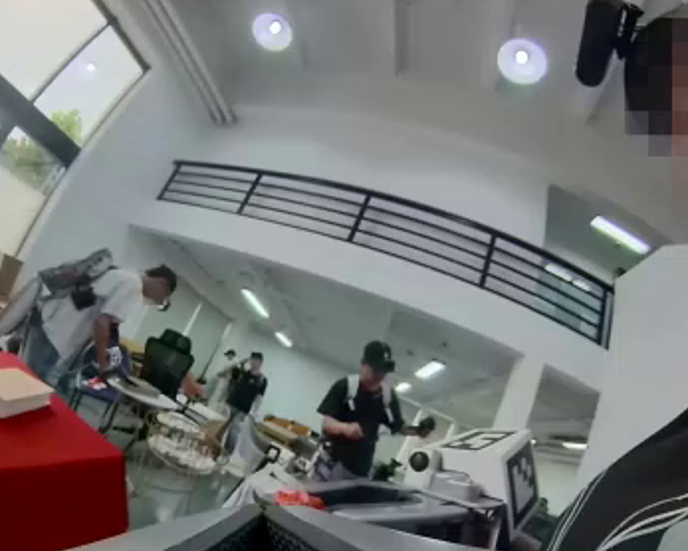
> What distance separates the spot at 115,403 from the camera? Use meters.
I'd say 1.79 meters.
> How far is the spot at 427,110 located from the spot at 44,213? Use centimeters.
Roughly 521 centimeters.
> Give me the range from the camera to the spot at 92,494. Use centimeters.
The depth is 39 centimeters.
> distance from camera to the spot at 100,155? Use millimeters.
It's roughly 3171 millimeters from the lens.
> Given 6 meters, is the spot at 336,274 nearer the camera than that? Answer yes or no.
yes
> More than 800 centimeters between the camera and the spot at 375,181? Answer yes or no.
no
